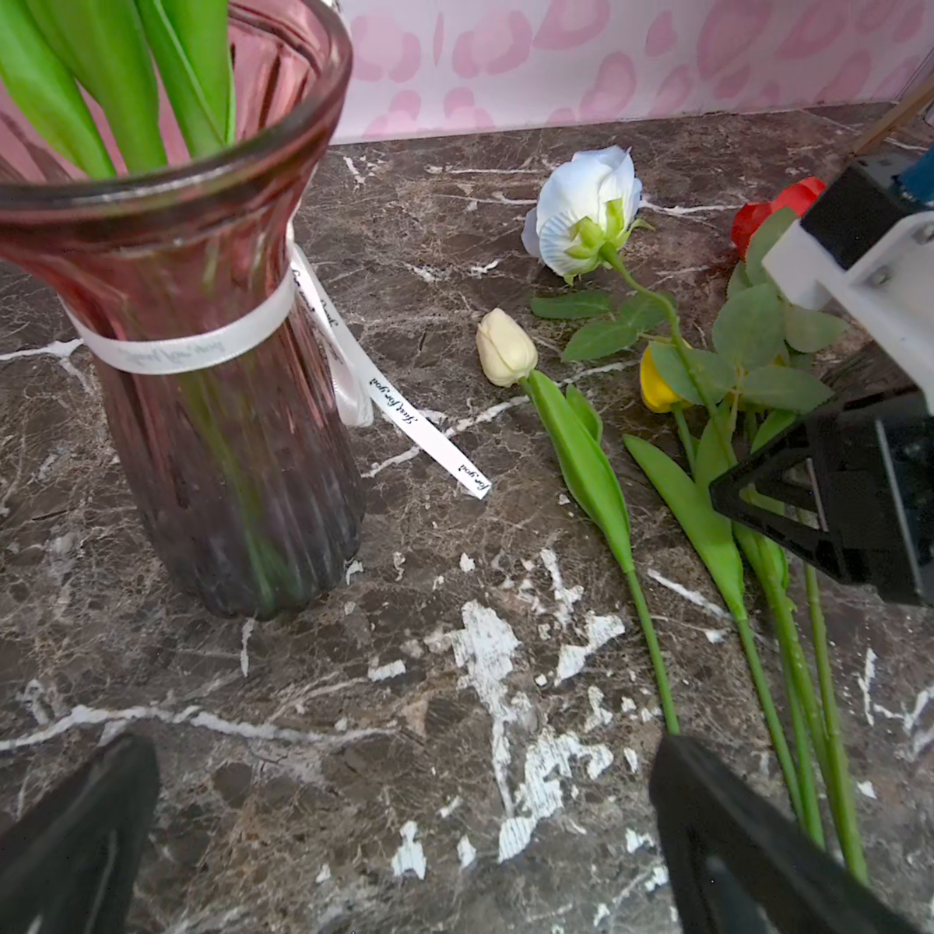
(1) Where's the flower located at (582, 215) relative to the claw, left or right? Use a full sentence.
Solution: The side of the gripper that the flower located at (582, 215) is on is the right.
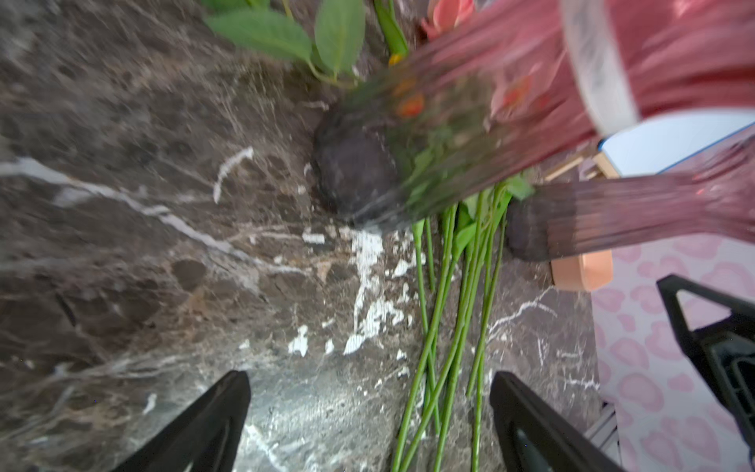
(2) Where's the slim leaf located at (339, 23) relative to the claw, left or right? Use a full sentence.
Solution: The side of the gripper that the slim leaf located at (339, 23) is on is the left.
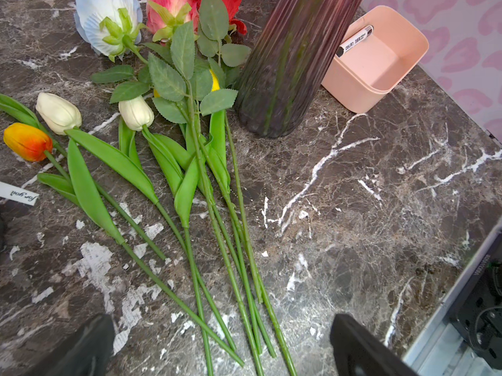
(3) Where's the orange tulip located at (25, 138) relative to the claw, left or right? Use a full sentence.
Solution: The side of the gripper that the orange tulip located at (25, 138) is on is the left.
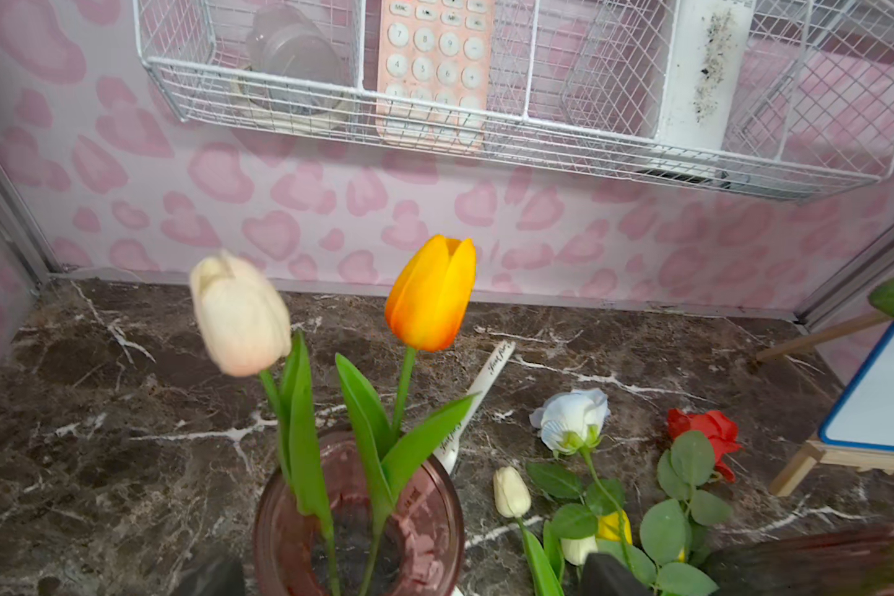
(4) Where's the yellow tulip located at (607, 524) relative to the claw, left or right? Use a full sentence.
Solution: The side of the gripper that the yellow tulip located at (607, 524) is on is the right.
